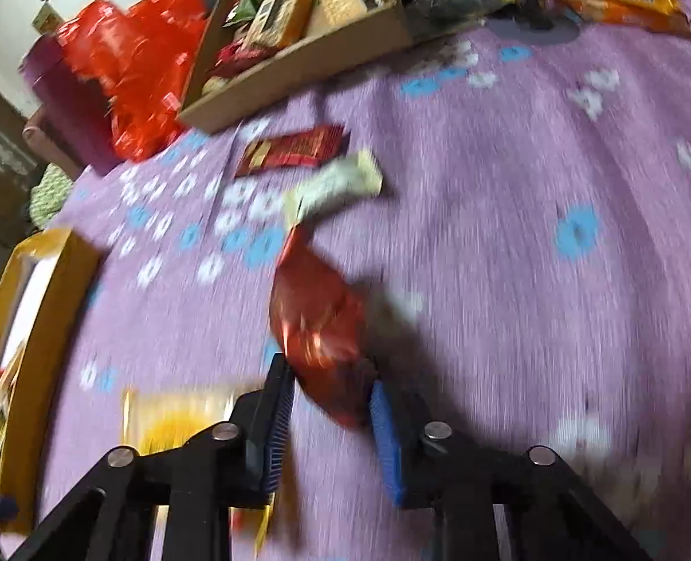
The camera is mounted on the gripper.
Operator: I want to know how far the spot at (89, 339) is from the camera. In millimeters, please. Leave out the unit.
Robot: 233
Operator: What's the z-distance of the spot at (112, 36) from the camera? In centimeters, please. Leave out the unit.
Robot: 24.2
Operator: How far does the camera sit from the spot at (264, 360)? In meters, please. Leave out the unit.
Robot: 0.161
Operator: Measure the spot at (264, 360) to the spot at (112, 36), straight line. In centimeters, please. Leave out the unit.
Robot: 36.9
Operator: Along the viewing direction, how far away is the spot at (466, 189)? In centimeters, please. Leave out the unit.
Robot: 15.9
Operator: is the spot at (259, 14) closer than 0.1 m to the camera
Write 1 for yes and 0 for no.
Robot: 0
